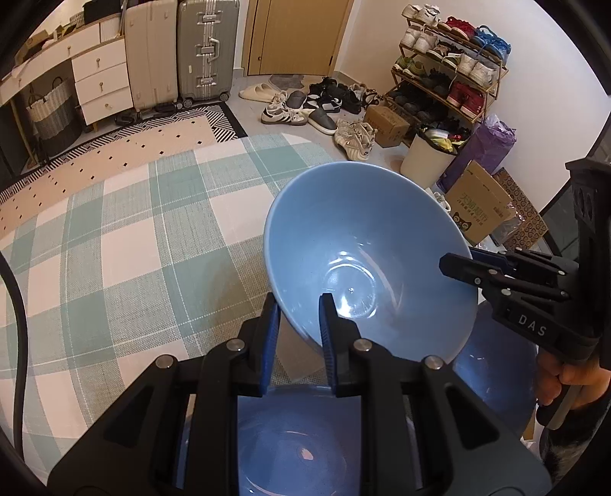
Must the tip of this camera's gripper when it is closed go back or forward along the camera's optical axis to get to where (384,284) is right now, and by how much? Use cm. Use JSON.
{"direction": "forward", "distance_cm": 10.9}

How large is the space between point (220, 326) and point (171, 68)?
6.028 ft

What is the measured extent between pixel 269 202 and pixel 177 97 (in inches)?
68.81

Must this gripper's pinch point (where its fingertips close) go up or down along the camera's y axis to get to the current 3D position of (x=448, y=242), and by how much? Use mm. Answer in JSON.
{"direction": "up", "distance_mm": 32}

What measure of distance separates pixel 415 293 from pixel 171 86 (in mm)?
1951

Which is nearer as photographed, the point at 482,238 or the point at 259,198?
the point at 259,198

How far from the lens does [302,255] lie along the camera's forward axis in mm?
205

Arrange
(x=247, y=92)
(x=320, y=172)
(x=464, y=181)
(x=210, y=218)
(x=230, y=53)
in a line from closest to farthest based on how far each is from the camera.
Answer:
1. (x=320, y=172)
2. (x=210, y=218)
3. (x=464, y=181)
4. (x=230, y=53)
5. (x=247, y=92)

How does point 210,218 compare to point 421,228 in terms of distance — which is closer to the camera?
point 421,228

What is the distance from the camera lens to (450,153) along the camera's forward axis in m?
1.096

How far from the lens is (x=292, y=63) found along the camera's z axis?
2.149 meters

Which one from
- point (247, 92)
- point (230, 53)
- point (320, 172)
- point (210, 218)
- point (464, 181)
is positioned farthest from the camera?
point (247, 92)

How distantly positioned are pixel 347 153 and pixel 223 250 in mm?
1192

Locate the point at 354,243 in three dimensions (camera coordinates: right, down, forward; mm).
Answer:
(61, 4, 249)

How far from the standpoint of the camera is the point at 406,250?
9.44 inches

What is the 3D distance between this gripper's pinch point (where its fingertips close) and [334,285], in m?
0.103

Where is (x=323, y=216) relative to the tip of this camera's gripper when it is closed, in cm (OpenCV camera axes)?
(2.4, -5.7, 9.3)

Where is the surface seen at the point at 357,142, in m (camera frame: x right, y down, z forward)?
(0.347, -0.562, 1.249)

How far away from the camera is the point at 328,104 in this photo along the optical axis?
5.593 ft

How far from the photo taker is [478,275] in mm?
147

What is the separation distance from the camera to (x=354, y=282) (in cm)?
23.8

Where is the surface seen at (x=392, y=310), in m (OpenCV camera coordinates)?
(0.100, 0.075, 0.223)

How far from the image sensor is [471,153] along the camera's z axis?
3.813 feet

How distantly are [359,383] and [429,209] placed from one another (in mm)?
214

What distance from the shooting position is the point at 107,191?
0.294m

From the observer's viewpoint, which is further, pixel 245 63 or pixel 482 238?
pixel 245 63

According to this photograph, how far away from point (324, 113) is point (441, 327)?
5.177 feet
